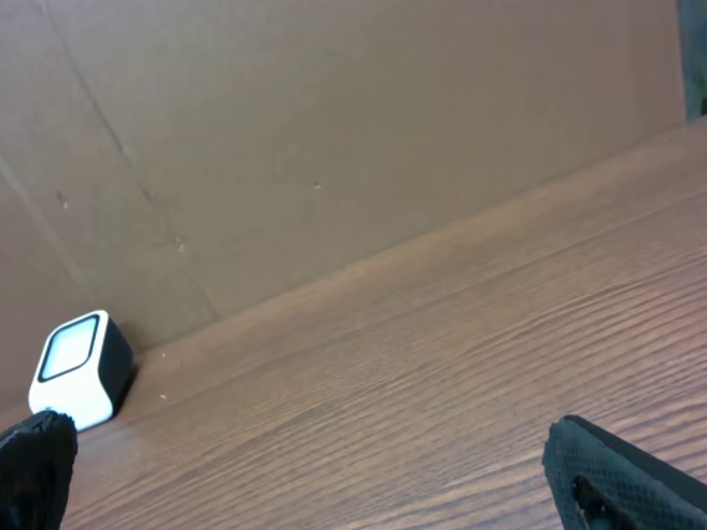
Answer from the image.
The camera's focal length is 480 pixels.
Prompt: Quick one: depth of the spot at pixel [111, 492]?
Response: 41.1 cm.

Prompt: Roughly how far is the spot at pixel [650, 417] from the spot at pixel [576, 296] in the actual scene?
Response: 14.1 cm.

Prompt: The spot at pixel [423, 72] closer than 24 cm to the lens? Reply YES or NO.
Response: NO.

